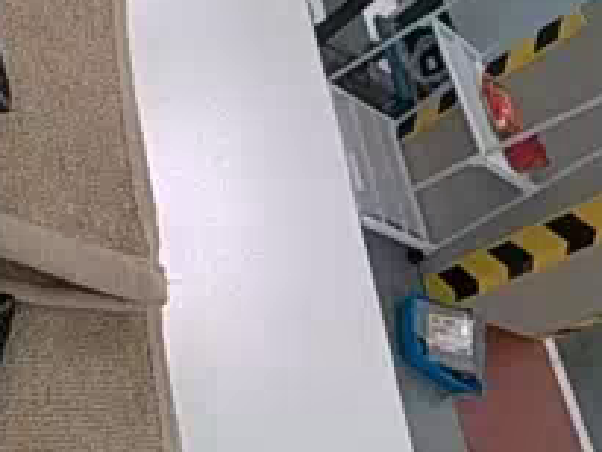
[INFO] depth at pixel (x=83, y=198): 22.8 centimetres
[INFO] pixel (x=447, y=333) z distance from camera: 192.6 centimetres
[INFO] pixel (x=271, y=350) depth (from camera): 29.3 centimetres
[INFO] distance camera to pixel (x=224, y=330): 27.8 centimetres
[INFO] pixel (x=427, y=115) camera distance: 236.0 centimetres
